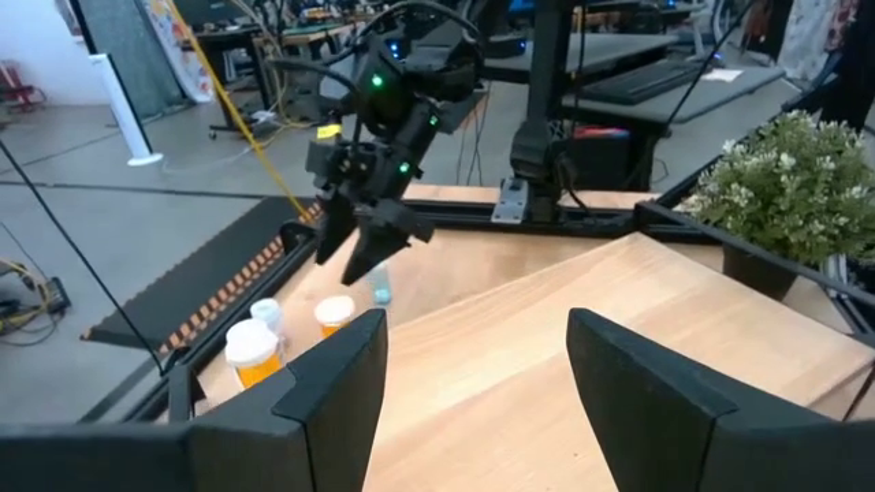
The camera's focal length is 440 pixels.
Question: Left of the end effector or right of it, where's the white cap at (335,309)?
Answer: left

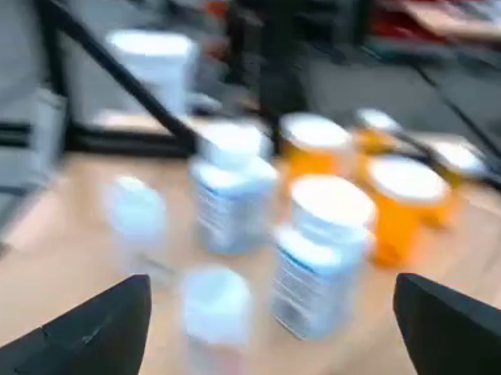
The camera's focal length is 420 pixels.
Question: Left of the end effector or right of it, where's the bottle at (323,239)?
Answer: right

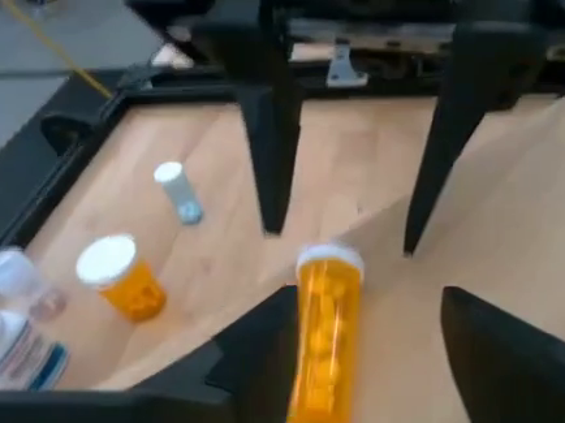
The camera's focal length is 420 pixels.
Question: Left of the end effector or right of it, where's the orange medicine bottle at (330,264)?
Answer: left

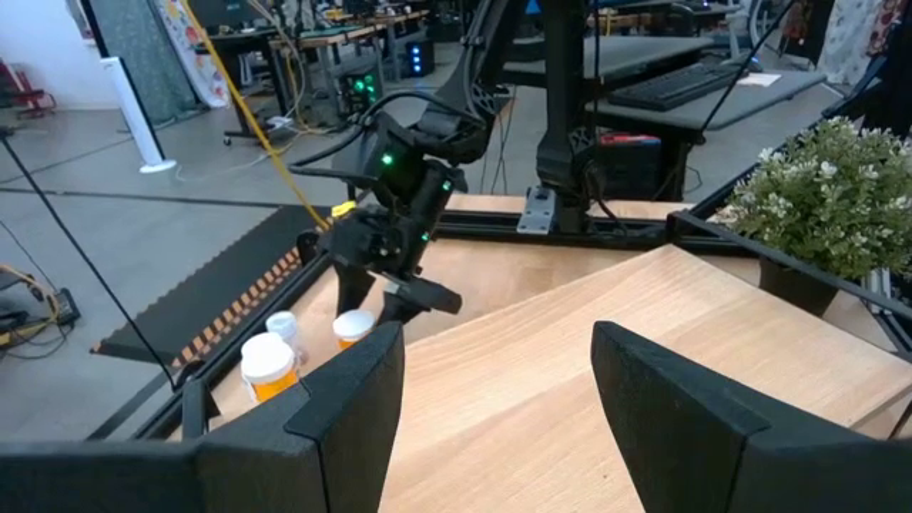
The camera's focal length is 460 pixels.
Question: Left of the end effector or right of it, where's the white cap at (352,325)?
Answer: left

